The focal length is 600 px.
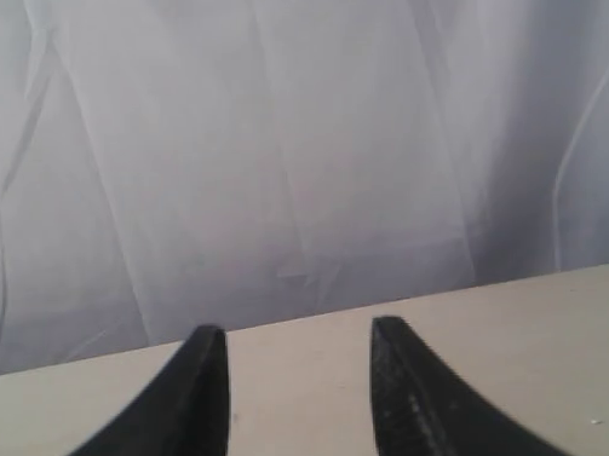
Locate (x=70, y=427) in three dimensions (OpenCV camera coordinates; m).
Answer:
(-0.229, 0.195, 0.593)

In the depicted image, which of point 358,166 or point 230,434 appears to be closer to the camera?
point 230,434

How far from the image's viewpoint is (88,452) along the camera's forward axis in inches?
2.92

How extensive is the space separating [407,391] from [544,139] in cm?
80.3

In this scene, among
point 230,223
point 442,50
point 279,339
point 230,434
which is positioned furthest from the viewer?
point 230,223

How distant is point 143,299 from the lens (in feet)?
2.877

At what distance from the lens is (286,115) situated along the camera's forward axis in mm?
798

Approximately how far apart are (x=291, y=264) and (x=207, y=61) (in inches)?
12.05

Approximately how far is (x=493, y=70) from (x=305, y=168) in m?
0.278

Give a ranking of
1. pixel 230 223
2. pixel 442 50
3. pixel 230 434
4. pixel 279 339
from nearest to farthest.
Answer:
pixel 230 434 → pixel 279 339 → pixel 442 50 → pixel 230 223

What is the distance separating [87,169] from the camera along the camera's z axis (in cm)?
82.4

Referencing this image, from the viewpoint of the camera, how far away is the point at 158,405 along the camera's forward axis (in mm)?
85

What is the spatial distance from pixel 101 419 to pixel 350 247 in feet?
1.335

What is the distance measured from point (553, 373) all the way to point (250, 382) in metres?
0.283

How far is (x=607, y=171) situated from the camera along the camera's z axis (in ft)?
2.730

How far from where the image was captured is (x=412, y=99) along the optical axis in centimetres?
79.4

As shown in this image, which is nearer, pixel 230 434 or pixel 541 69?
pixel 230 434

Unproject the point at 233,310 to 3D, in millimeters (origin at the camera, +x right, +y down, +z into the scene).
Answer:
(-105, 121, 882)

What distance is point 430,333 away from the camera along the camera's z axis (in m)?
0.639

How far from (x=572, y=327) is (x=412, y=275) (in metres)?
0.293

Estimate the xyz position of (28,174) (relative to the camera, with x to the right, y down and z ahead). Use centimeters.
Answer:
(-38.4, -7.4, 82.5)

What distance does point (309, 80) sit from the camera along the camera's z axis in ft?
2.563
